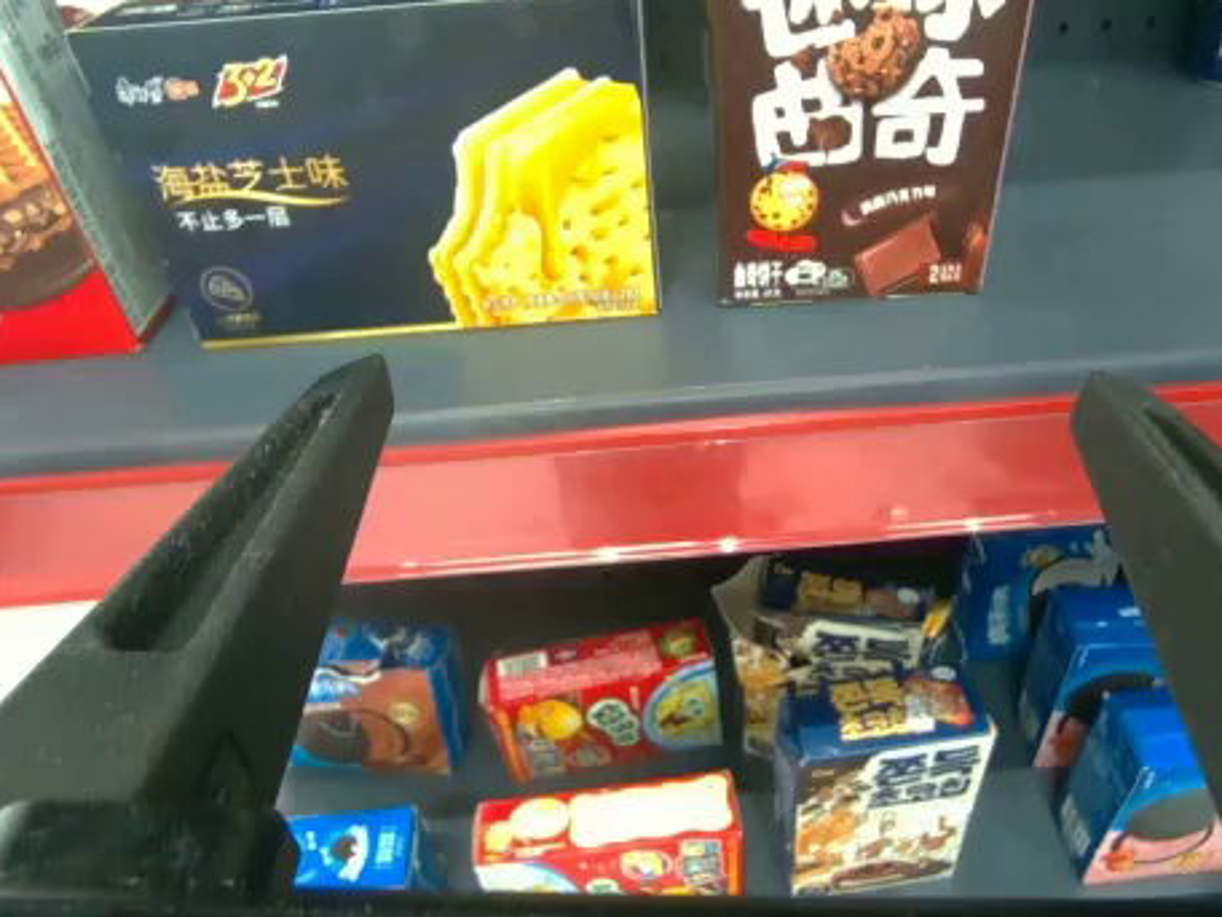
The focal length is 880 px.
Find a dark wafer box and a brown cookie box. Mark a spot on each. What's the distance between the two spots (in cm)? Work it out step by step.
Dark wafer box: at (368, 154), depth: about 26.0 cm
Brown cookie box: at (872, 113), depth: about 26.3 cm
Gap in the image plane: about 15.1 cm
Depth gap = 26.3 - 26.0 = 0.3 cm
Straight-line distance = sqrt(gap in the image plane^2 + depth gap^2) = sqrt(15.1^2 + 0.3^2) = 15.1 cm
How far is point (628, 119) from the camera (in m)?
0.257
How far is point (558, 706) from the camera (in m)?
0.514
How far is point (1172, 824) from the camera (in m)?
0.484
